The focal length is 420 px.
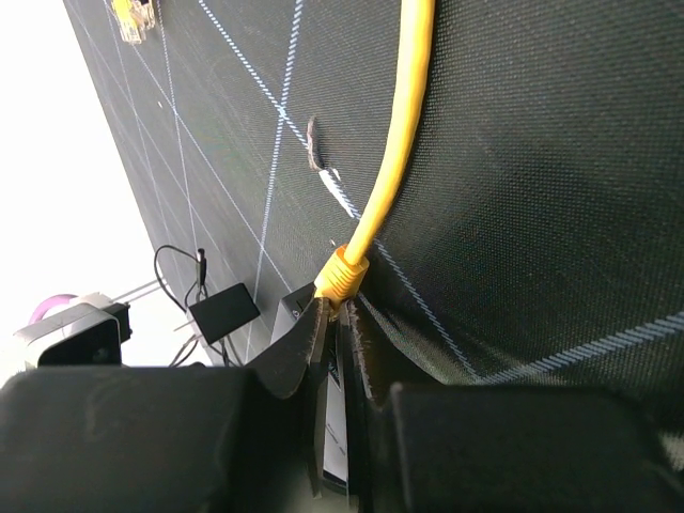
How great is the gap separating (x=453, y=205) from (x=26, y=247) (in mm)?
882

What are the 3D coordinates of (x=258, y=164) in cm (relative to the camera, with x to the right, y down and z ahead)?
(-3.8, -4.1, 18.6)

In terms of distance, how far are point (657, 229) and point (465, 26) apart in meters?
0.047

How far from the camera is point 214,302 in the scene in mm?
306

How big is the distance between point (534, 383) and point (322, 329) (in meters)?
0.054

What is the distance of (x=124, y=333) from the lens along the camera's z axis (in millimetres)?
234

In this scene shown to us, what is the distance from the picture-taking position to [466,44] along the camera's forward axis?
76 millimetres

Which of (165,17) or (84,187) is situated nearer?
(165,17)

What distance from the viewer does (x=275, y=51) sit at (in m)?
0.132

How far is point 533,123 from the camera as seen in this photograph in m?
0.072

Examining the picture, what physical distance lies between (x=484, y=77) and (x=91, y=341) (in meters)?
0.217

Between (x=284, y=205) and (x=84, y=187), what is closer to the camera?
(x=284, y=205)

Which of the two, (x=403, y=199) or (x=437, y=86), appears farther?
(x=403, y=199)

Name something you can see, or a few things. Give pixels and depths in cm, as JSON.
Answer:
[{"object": "yellow plug", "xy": [344, 273], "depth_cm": 13.4}, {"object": "small black adapter block", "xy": [226, 312], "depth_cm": 30.6}]

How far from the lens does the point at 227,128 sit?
198mm

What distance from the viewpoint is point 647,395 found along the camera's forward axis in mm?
77

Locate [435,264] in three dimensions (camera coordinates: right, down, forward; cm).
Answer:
(2.5, 0.2, 11.2)

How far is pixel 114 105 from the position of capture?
1.521 feet
